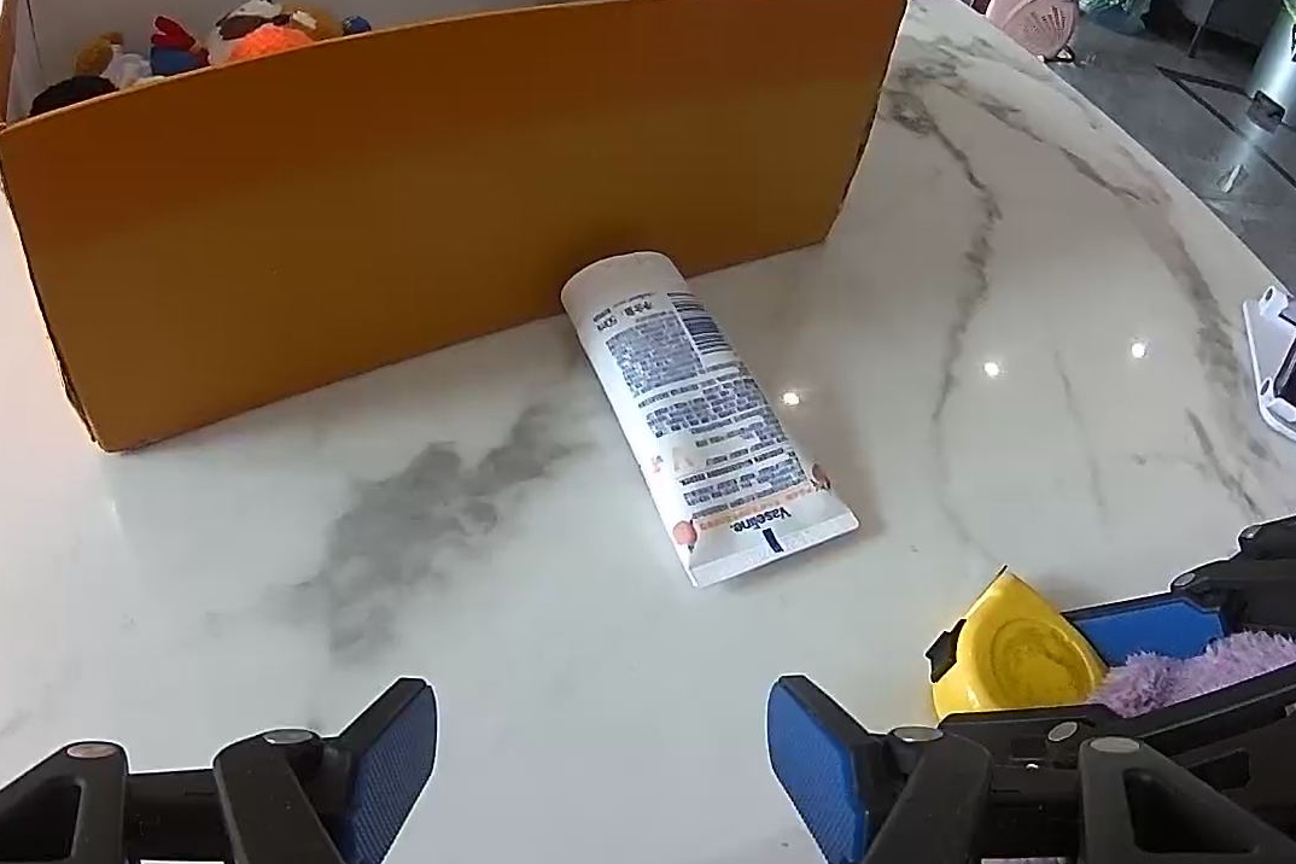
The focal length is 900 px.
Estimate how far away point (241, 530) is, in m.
0.237
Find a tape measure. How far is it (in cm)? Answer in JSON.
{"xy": [1015, 654], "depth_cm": 21.5}
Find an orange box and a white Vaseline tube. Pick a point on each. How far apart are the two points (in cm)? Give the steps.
Orange box: at (424, 208), depth ≈ 24.4 cm
White Vaseline tube: at (701, 413), depth ≈ 26.1 cm
Offset in the image plane ≈ 9.8 cm
Depth offset = 26.1 - 24.4 = 1.7 cm
Straight-line distance = √(offset in the image plane² + depth offset²) = √(9.8² + 1.7²) = 9.9 cm
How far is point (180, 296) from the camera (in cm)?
22.2
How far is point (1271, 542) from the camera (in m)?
0.191
